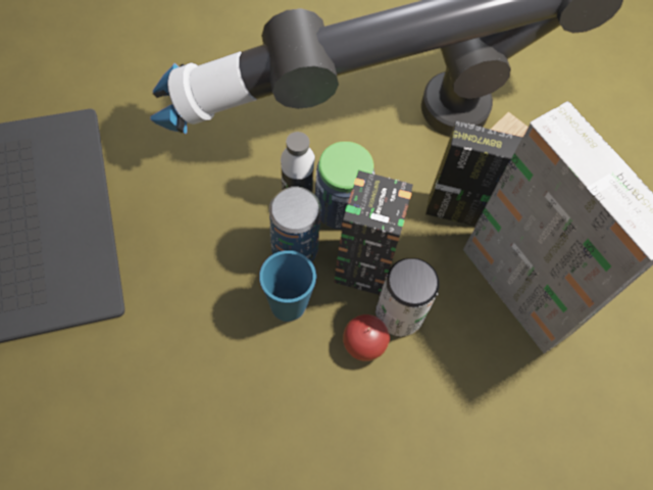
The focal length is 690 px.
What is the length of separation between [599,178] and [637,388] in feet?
1.251

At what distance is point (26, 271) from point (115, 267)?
0.381ft

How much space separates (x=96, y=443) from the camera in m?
0.868

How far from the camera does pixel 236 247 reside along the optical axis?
0.989 metres

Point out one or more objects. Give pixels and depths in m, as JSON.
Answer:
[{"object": "can", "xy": [407, 295], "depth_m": 0.838}, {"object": "laptop", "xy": [16, 232], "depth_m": 0.971}, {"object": "cup", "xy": [288, 284], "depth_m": 0.947}, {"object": "bottle", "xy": [297, 162], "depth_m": 0.920}]

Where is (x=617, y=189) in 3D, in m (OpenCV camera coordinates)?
(0.293, -0.056, 0.686)

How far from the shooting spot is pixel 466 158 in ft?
2.869

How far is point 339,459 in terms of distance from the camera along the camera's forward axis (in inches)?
34.28

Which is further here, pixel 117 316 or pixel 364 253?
pixel 117 316

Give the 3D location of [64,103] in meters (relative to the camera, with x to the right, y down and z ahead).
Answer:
(-0.399, -0.216, 1.079)

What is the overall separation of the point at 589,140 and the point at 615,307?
0.359 metres

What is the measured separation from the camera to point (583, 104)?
3.695 feet

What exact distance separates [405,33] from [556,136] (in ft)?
0.831

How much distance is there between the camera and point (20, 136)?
1037mm

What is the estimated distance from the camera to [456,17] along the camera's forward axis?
860mm

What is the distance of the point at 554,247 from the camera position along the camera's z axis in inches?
31.11
